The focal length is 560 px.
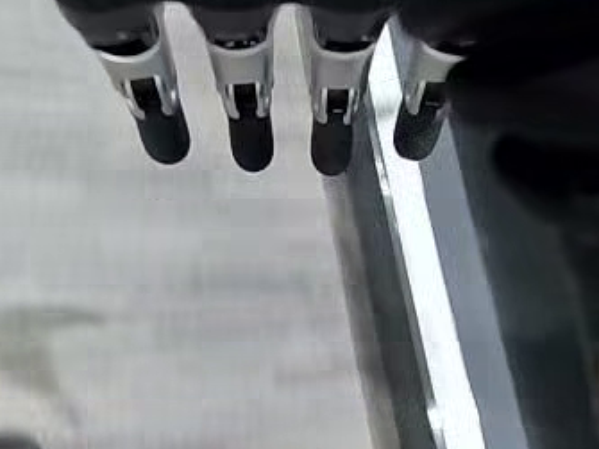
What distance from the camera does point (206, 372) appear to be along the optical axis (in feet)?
1.99

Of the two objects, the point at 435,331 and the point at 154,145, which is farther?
the point at 435,331

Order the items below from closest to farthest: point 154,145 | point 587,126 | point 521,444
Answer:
1. point 587,126
2. point 154,145
3. point 521,444

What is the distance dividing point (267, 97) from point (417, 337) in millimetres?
436

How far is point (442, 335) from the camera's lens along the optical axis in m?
0.56

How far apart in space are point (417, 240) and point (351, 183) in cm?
19.7

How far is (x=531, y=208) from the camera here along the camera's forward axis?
2.63 inches

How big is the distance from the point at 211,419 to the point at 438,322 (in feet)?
0.87

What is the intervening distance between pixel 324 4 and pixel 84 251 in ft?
1.86

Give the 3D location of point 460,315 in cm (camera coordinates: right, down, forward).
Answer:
(17.1, 9.7, 58.0)

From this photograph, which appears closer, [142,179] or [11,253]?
[11,253]

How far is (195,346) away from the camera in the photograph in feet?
2.01

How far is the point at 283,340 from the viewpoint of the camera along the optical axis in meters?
0.65

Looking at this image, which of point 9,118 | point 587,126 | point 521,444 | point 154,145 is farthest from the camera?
point 9,118

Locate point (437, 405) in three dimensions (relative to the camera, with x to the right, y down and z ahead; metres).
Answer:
(0.137, 0.181, 0.536)

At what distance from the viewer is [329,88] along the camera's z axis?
145 mm

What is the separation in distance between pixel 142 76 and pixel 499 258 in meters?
0.56

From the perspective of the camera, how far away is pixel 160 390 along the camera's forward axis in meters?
0.58

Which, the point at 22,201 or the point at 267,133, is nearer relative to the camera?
the point at 267,133

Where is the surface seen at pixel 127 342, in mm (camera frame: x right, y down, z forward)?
(-181, 125, 588)

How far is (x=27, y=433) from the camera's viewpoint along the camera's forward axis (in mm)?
526

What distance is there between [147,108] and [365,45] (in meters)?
0.07

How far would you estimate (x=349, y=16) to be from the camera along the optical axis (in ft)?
0.33
